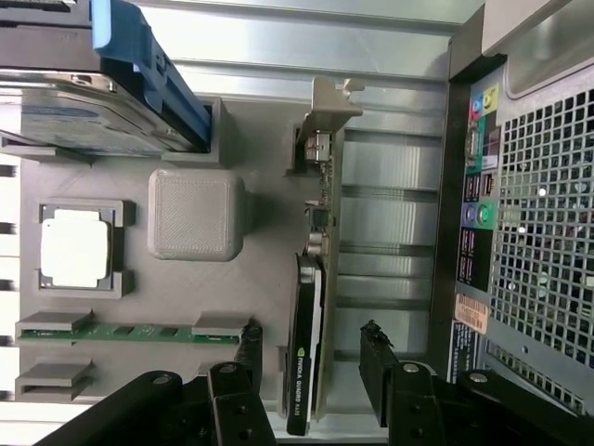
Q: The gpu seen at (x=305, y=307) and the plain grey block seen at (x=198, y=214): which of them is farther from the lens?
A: The gpu
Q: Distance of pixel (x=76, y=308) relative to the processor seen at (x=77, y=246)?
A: ~4.7 centimetres
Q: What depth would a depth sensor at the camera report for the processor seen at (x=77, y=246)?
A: ~23.3 centimetres
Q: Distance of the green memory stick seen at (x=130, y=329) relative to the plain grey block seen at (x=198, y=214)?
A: ~16.7 centimetres
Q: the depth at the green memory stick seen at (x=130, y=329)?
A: ~24.0 centimetres
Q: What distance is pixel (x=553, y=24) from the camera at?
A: ~19.1 centimetres
